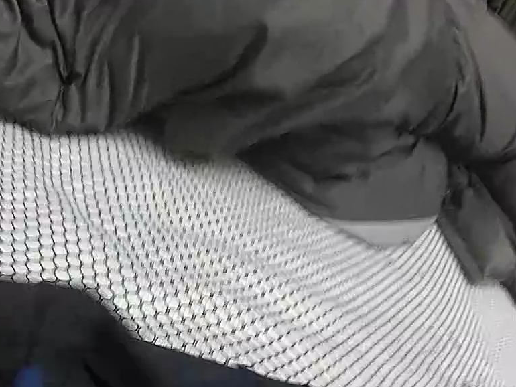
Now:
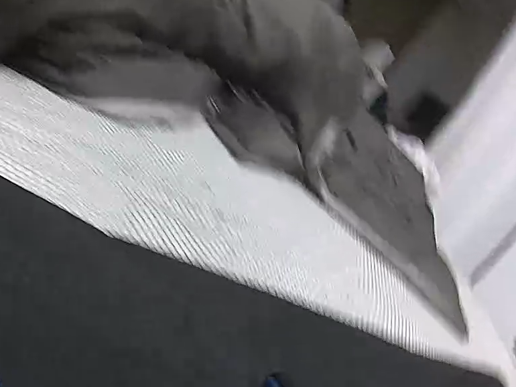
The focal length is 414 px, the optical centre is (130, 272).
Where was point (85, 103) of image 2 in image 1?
[335, 224]
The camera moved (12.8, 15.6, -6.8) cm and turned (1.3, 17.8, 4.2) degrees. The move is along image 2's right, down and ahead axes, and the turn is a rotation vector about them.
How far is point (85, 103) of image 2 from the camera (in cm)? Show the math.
Match in image 1: (335, 224)
Lens distortion: too large to triangulate
Estimated depth ≈ 46.3 cm
